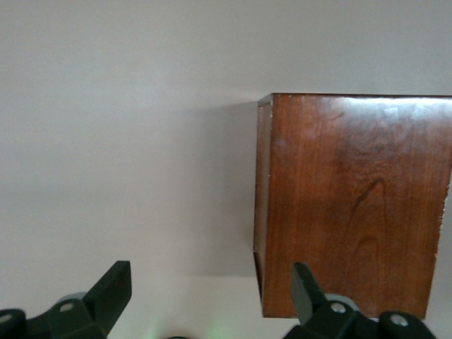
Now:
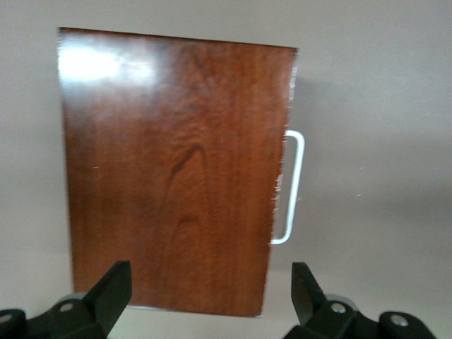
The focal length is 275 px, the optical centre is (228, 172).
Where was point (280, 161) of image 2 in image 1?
[447, 186]
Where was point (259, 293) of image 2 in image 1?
[425, 298]
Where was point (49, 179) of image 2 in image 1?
[183, 209]
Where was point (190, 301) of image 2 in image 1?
[364, 308]
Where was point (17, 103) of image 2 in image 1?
[157, 145]
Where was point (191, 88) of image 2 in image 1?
[376, 134]
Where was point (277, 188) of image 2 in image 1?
[443, 208]
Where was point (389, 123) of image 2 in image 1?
out of view
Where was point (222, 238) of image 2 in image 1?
[395, 252]
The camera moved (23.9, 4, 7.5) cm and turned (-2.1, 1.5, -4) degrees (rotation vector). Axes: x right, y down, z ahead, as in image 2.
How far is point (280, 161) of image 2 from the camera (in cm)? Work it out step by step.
Same point in image 1: (447, 186)
Lens distortion: small
Corrected for the turn = (447, 186) rotated by (2.1, -1.5, 4) degrees = (434, 190)
Disparity in x = 434 - 280 = 154 px
Pixels from centre = 434 - 228 = 206 px
Depth = (focal length * move right - pixels from centre * move ahead) / disparity = (275 * 23.9 - 206 * 7.5) / 154 = (6572.5 - 1545) / 154 = 5027.5 / 154 = 32.6 cm
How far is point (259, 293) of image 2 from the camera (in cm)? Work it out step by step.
Same point in image 1: (425, 298)
Lens distortion: small
Corrected for the turn = (425, 298) rotated by (2.1, -1.5, 4) degrees = (403, 297)
Disparity in x = 403 - 259 = 144 px
Pixels from centre = 403 - 228 = 175 px
Depth = (focal length * move right - pixels from centre * move ahead) / disparity = (275 * 23.9 - 175 * 7.5) / 144 = (6572.5 - 1312.5) / 144 = 5260 / 144 = 36.5 cm
